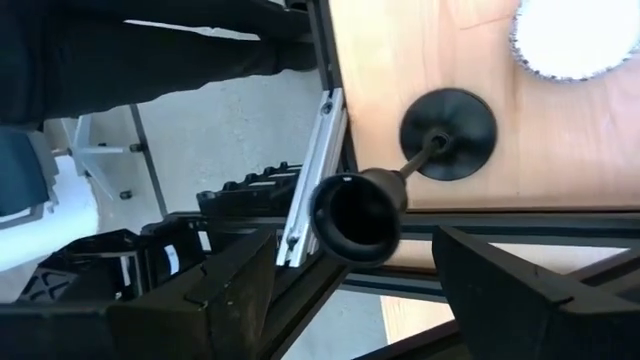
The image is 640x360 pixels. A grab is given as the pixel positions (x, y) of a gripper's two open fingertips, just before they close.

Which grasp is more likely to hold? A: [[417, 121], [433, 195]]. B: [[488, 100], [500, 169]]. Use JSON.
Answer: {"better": "A", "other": "slips"}

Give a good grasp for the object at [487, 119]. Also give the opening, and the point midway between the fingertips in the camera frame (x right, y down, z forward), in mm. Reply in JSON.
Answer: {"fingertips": [[409, 78], [425, 215]], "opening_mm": 89, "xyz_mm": [61, -19, 205]}

